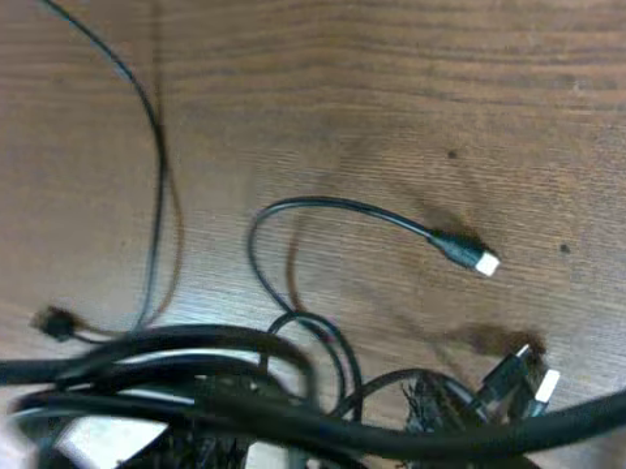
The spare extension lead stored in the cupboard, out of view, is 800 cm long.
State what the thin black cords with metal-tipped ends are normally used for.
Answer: Carrying power or data between devices
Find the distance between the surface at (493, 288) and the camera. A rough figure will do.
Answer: In this image, the depth of the surface at (493, 288) is roughly 16 centimetres.
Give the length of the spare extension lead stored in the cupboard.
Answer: The spare extension lead is 800 cm long.
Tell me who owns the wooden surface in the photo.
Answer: I can't tell from the photo who owns the wooden surface.
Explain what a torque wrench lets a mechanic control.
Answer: It lets a mechanic control how tightly a bolt or nut is turned.
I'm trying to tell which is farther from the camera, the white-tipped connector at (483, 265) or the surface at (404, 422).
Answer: Of the pair the white-tipped connector at (483, 265) and the surface at (404, 422), the one farther out is the surface at (404, 422).
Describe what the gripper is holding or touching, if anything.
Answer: Can't tell; no gripper fingers are clearly visible
